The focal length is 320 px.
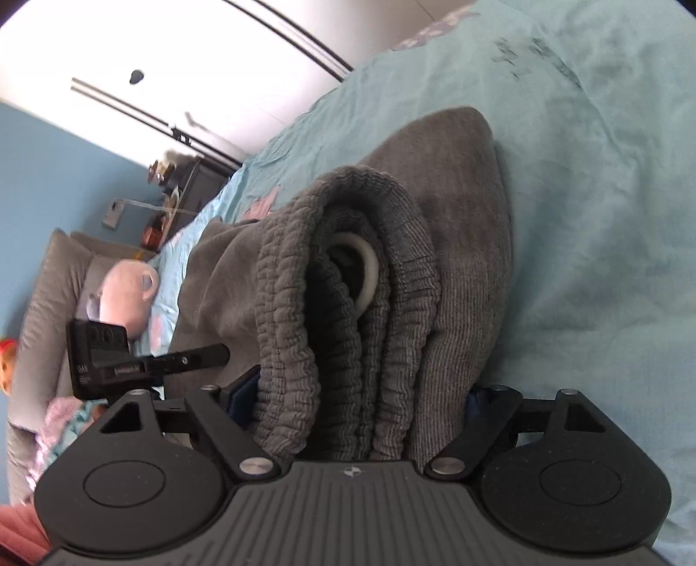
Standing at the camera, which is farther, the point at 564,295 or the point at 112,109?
the point at 112,109

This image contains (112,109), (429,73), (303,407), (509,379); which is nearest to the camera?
(303,407)

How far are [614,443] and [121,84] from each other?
186.7 centimetres

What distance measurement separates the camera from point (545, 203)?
0.120 meters

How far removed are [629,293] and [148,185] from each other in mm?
1994

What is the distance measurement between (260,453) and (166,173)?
1790 mm

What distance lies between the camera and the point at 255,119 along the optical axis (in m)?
1.342

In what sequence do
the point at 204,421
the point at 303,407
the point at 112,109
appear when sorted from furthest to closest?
the point at 112,109 > the point at 303,407 > the point at 204,421

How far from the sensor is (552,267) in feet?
0.368

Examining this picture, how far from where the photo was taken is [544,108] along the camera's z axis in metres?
0.129

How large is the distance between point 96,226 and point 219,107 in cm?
89.7

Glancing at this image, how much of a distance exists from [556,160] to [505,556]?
151mm

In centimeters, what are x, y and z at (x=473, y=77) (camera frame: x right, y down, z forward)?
(8.2, -15.2, 17.6)

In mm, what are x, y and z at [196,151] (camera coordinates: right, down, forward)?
(-862, -801, 1490)

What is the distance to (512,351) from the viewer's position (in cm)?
11.7

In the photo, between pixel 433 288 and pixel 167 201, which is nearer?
pixel 433 288

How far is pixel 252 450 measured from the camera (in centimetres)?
6.3

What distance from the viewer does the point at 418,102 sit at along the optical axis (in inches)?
8.19

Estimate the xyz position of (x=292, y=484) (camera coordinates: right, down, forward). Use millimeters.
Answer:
(-11, 34, 52)

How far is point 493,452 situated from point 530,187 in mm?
116

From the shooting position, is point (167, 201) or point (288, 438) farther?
point (167, 201)

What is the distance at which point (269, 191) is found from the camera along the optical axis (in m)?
0.351

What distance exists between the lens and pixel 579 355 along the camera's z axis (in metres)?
0.096
